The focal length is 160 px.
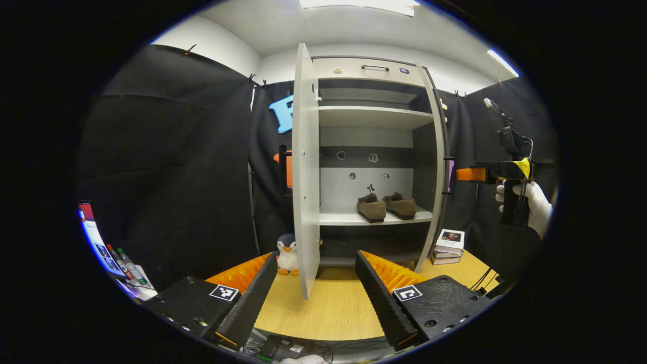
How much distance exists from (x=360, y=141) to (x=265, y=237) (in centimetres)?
105.2

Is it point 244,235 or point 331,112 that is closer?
point 331,112

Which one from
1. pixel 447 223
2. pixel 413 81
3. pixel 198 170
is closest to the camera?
pixel 413 81

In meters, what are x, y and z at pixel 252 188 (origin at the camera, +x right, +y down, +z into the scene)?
(-0.515, 0.032, 1.130)

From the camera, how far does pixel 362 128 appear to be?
0.787 metres

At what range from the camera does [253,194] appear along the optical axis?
1.132 meters

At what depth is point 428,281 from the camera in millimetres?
67

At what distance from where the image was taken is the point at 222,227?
87.4cm

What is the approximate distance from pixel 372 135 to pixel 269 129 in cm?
74.4

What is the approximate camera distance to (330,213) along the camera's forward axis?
2.175 ft

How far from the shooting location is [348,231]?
81.7cm

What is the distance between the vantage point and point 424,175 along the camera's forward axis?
643mm

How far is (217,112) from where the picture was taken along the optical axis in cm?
77.9

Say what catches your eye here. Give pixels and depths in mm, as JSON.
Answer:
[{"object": "wooden table", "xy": [328, 303], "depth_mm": 434}, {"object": "penguin plush", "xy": [287, 254], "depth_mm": 686}, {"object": "white shoe cabinet", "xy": [374, 114], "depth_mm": 565}]

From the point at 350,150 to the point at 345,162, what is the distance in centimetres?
7.0

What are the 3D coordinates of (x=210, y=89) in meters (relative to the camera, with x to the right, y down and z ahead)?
(-0.704, -0.683, 0.660)

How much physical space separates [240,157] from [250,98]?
549 millimetres

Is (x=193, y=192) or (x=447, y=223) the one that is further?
(x=447, y=223)
